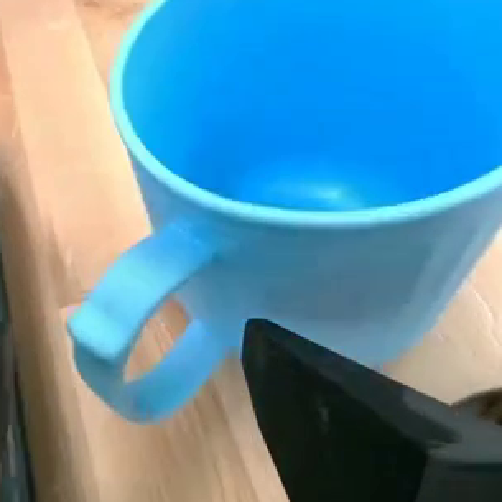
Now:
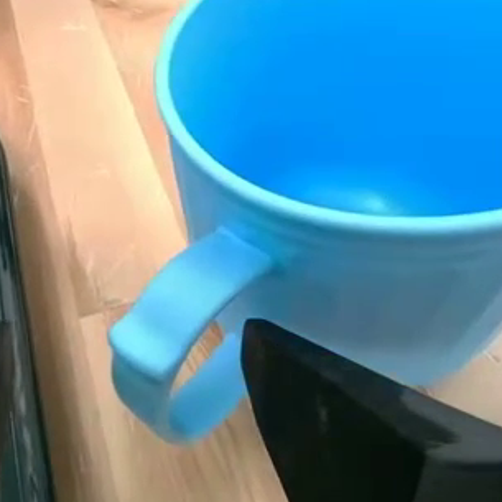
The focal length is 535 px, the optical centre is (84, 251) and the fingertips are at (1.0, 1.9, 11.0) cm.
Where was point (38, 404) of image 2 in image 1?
[18, 394]
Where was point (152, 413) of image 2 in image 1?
[113, 395]
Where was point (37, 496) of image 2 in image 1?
[17, 486]
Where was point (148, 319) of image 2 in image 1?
[100, 308]
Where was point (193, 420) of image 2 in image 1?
[160, 401]
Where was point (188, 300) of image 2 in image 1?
[139, 289]
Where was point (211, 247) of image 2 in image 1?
[161, 241]
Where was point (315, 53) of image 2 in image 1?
[269, 52]
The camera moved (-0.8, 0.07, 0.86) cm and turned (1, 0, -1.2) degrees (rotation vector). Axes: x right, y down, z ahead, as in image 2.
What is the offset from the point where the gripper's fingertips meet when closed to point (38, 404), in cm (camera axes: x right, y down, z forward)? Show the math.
Match in image 1: (18, 394)
Lens distortion: small
Without the rotation = (18, 394) rotated by (-1, 0, 1.2) degrees = (15, 403)
Shift in x = 15 − 38 = -23 px
Pixels from centre = 15 − 84 = -69 px
Depth = (focal length × move right − pixels from centre × move ahead) ÷ shift = (535 × (-0.8) − (-69) × 0.86) ÷ (-23) = (-428 − (-59.34)) ÷ (-23) = -368.66 ÷ (-23) = 16.0 cm
Right of the camera = (x − centre x) × depth ÷ focal length = (38 − 84) × 16.0 ÷ 535 = -1.4 cm
Down from the camera = (y − centre y) × depth ÷ focal length = (404 − 251) × 16.0 ÷ 535 = 4.6 cm
Offset = (right, down, depth) − fingertips = (-1.4, 4.6, 16.0) − (1.0, 1.9, 11.0) = (-2.4, 2.7, 5.0) cm
Between the fingers? no
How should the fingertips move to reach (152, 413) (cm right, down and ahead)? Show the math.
Match in image 1: (113, 395)
Lens distortion: small
Without the rotation = (113, 395) rotated by (-1, 0, 1.2) degrees = (110, 406)
Shift in x = 110 − 152 = -42 px
Pixels from centre = 110 − 84 = 26 px
Depth = (focal length × move right − pixels from centre × move ahead) ÷ shift = (535 × (-0.8) − 26 × 0.86) ÷ (-42) = (-428 − 22.36) ÷ (-42) = -450.36 ÷ (-42) = 10.7 cm
Right of the camera = (x − centre x) × depth ÷ focal length = (152 − 84) × 10.7 ÷ 535 = 1.4 cm
Down from the camera = (y − centre y) × depth ÷ focal length = (413 − 251) × 10.7 ÷ 535 = 3.2 cm
Offset = (right, down, depth) − fingertips = (1.4, 3.2, 10.7) − (1.0, 1.9, 11.0) = (0.4, 1.3, -0.3) cm
Between the fingers? maybe
